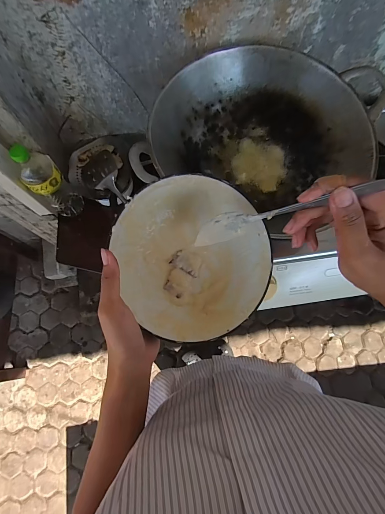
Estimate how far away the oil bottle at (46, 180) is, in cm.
63.4
